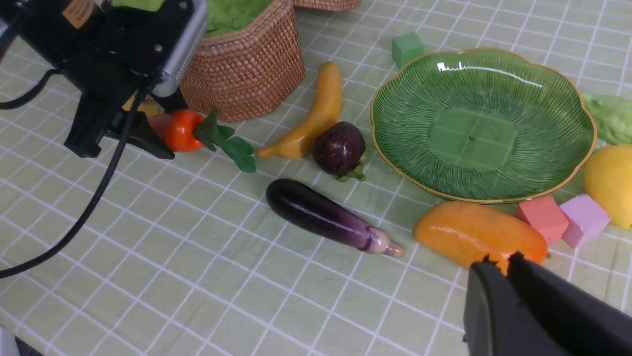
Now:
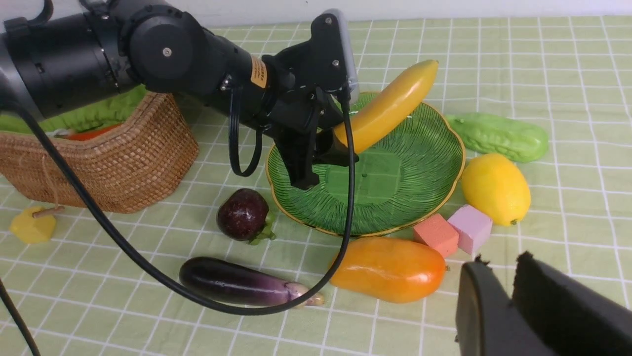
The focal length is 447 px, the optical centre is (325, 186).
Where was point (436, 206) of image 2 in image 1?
[548, 188]
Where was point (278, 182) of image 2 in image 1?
[379, 125]
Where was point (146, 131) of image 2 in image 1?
[264, 41]
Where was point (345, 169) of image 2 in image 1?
[451, 127]
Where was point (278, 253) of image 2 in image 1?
[364, 196]
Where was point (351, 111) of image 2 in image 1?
[474, 67]
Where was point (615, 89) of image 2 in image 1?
out of view
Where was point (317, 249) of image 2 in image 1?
[405, 202]
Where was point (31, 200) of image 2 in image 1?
hidden
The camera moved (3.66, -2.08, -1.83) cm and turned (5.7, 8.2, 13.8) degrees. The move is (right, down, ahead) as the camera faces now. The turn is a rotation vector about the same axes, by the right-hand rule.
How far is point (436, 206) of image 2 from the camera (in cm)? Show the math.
Same point in image 1: (548, 188)
Lens distortion: small
Corrected for the turn = (548, 188) rotated by (-5.7, -8.2, -13.8) degrees = (473, 188)
Shift in x = 473 - 436 = 37 px
Pixels from centre = 473 - 325 = 148 px
Depth = (focal length * move right - pixels from centre * move ahead) / shift = (447 * 3.66 - 148 * (-1.83)) / 37 = (1636.02 - (-270.84)) / 37 = 1906.86 / 37 = 51.5 cm
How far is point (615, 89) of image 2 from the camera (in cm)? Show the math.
Same point in image 1: out of view, so can't triangulate
Depth by eye: about 63.1 cm
